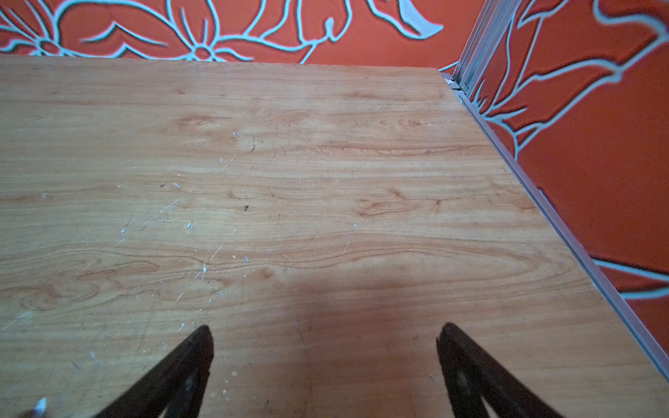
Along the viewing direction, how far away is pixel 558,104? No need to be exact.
The camera is 0.29 metres from pixel 558,104.
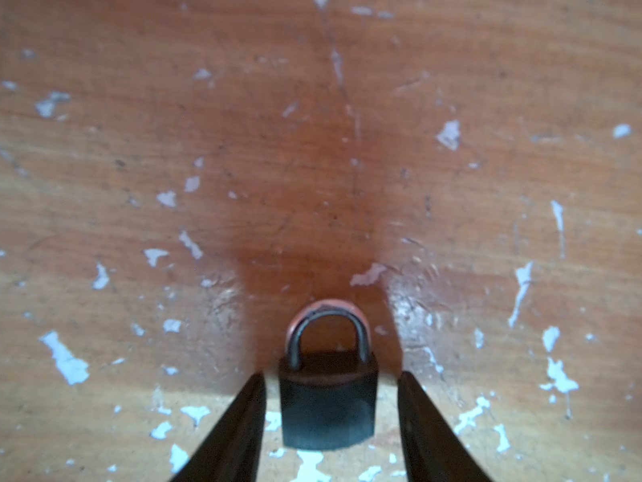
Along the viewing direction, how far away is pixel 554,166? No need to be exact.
The camera is 0.08 metres from pixel 554,166.
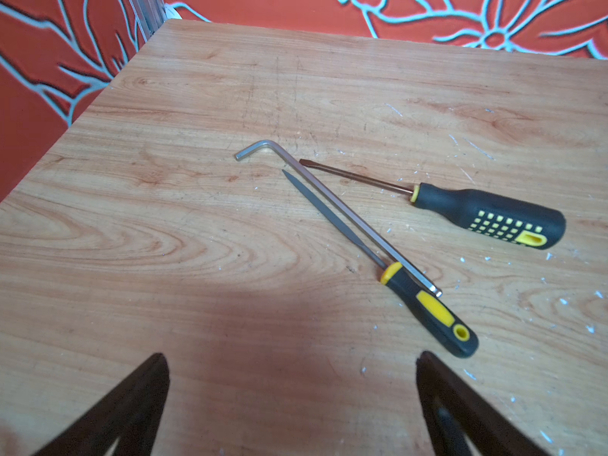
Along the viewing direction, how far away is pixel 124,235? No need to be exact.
The camera is 0.19 metres from pixel 124,235.
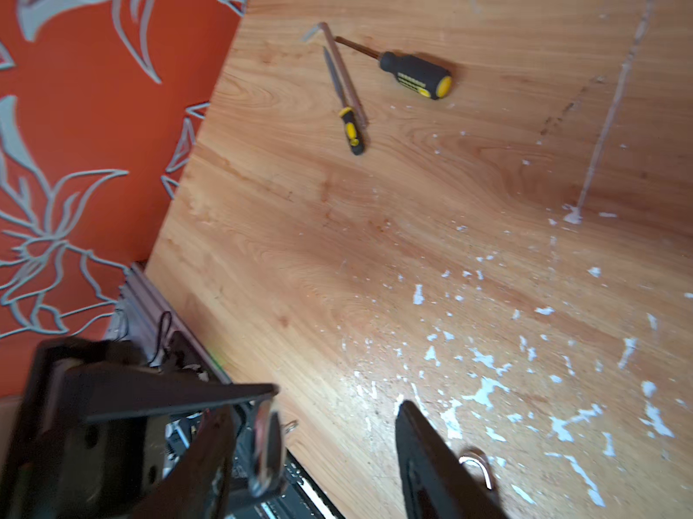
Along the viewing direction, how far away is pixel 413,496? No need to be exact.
The camera is 0.09 metres from pixel 413,496.
